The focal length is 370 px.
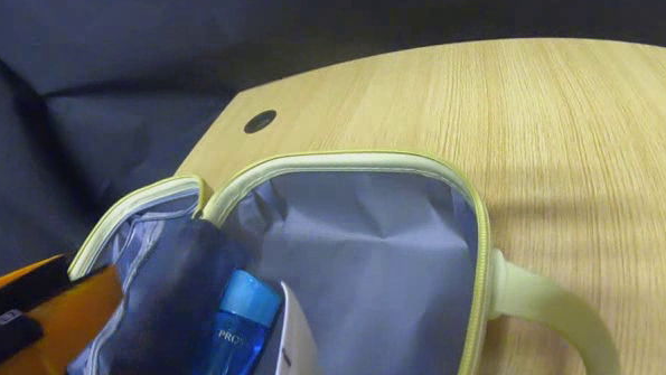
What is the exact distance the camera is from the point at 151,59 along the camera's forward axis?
0.524 metres

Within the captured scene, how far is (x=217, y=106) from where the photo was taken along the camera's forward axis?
2.006 ft

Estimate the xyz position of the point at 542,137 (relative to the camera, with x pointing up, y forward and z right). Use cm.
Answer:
(6.1, 28.4, 17.8)

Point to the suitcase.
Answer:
(468,294)

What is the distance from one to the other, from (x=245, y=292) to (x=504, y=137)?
260 millimetres

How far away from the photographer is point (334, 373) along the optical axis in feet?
0.690

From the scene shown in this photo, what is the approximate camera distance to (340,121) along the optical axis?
1.402 feet

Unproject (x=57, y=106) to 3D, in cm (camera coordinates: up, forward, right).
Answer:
(22.1, 55.5, -50.4)

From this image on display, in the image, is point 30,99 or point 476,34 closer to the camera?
point 476,34

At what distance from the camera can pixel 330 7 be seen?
1.510 ft

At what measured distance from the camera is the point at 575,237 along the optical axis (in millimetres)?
213

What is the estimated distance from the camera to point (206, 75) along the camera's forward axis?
1.884ft

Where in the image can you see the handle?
[594,343]

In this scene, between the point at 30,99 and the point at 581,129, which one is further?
the point at 30,99

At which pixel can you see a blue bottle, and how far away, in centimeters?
(222,356), 22.0 centimeters

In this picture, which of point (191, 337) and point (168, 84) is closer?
point (191, 337)

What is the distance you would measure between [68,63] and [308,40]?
1.402 feet

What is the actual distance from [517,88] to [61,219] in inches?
30.21

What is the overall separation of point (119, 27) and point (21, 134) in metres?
0.295

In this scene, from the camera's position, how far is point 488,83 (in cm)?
36.1
